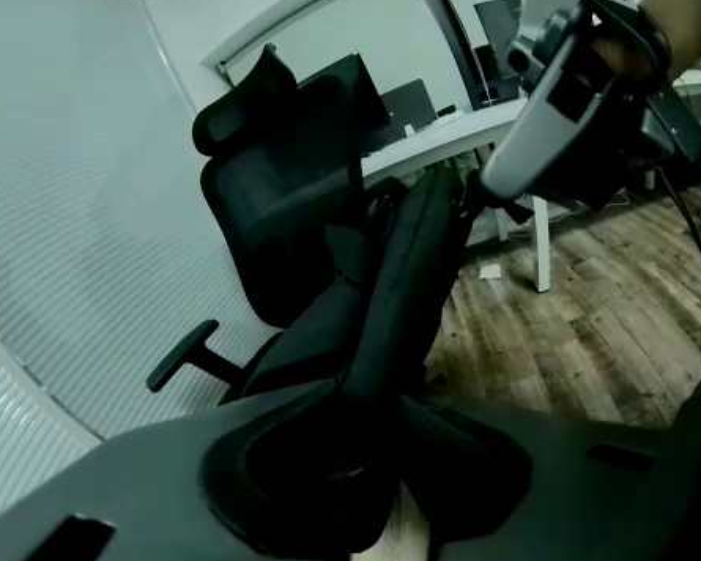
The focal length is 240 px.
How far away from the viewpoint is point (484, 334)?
979mm

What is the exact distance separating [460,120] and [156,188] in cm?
136.7

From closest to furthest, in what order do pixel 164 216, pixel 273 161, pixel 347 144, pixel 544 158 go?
pixel 544 158 < pixel 347 144 < pixel 273 161 < pixel 164 216

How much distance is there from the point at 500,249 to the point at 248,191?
145.1 cm

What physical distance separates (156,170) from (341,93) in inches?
34.76

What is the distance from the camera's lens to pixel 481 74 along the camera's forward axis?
3.533 ft

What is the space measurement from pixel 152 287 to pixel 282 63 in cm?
78.7

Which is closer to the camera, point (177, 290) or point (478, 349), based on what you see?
point (177, 290)

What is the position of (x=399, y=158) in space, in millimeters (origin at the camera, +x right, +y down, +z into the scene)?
(165, -416, 739)

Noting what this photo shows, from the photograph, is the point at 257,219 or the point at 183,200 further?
the point at 183,200

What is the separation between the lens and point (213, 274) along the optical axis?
957 mm

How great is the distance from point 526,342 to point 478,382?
269 millimetres

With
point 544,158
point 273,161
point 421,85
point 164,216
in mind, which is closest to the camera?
point 544,158

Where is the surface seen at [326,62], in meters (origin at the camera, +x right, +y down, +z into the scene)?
(-0.161, -1.356, 1.147)

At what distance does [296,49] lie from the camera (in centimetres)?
111.2

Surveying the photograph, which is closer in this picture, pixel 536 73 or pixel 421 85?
pixel 536 73

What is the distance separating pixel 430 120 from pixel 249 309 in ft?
4.492

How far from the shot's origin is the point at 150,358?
623 millimetres

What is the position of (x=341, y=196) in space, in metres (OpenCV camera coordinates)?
(-0.021, -0.176, 0.478)

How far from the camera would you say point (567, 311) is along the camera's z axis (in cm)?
81.9

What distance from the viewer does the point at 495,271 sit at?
1239 mm

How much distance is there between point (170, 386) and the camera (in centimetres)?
66.0

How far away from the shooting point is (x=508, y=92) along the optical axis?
88.9cm
